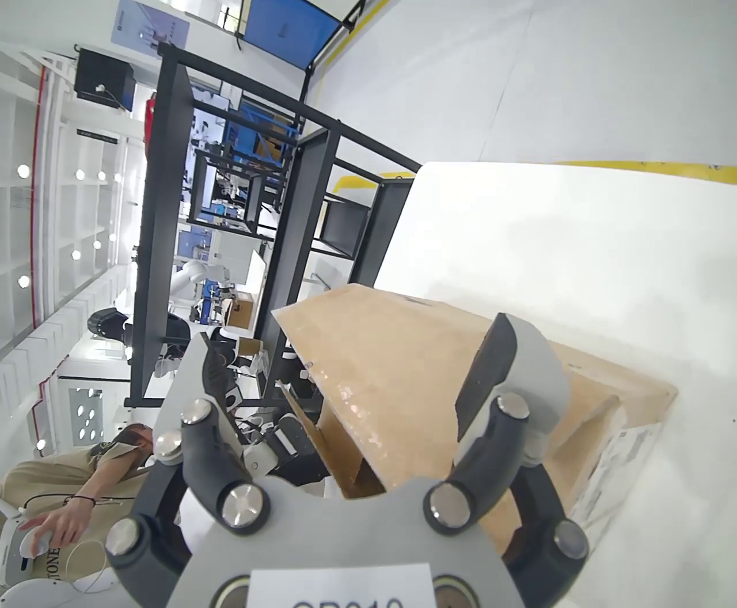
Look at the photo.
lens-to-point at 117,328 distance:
149 cm
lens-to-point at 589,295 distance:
27 cm
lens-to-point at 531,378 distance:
8 cm
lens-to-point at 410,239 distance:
56 cm
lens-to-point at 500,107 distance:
113 cm
